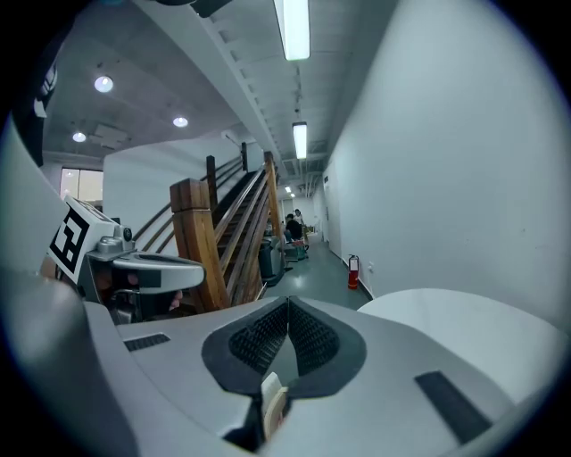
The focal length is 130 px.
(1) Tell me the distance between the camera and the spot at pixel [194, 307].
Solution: About 1.18 m
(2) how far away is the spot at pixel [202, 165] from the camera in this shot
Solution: About 2.67 m
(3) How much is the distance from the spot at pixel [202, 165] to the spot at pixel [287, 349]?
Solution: About 3.72 m
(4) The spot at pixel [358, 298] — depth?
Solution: About 1.50 m
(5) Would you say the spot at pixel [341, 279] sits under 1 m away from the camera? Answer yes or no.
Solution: No
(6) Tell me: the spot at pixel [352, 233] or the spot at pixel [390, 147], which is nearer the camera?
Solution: The spot at pixel [390, 147]
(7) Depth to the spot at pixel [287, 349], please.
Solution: About 0.96 m
